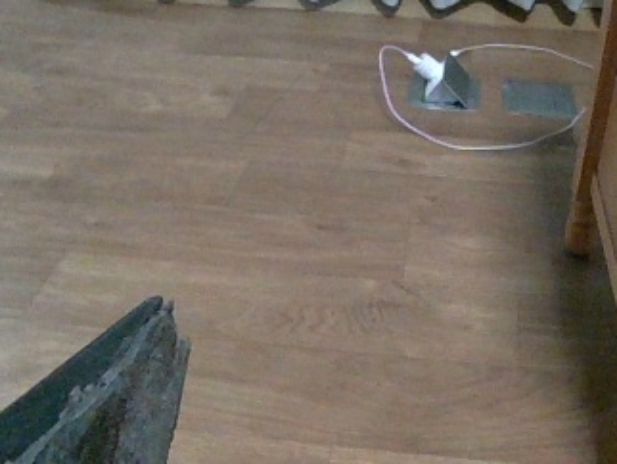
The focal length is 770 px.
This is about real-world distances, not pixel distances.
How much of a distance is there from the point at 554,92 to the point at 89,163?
2.603 ft

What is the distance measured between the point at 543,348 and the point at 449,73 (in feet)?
2.263

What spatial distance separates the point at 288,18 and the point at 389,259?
32.63 inches

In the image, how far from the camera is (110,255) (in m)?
1.012

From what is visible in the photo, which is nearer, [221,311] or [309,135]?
[221,311]

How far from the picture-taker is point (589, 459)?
0.714 m

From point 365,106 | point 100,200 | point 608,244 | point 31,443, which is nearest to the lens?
point 31,443

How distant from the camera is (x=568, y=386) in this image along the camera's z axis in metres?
0.788

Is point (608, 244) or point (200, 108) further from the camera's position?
point (200, 108)

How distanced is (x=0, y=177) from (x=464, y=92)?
0.755 m

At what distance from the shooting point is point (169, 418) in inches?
3.94

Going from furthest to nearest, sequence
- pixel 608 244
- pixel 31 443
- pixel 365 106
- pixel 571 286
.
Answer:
1. pixel 365 106
2. pixel 571 286
3. pixel 608 244
4. pixel 31 443

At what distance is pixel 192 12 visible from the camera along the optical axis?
5.466 feet

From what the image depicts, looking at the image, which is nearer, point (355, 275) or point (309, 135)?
point (355, 275)

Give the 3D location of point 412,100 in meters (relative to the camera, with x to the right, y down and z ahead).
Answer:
(0.183, -0.229, 1.315)

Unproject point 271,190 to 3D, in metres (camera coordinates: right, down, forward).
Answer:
(-0.051, -0.060, 1.112)

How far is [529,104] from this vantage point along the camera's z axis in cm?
129.7

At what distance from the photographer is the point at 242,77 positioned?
1.407 meters

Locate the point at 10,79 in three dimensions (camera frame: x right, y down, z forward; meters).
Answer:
(-0.526, -0.274, 1.425)

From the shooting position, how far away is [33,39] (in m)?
1.573

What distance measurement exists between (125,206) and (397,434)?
0.532m

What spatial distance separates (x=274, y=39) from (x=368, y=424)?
3.179 ft

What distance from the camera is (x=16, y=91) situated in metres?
1.389
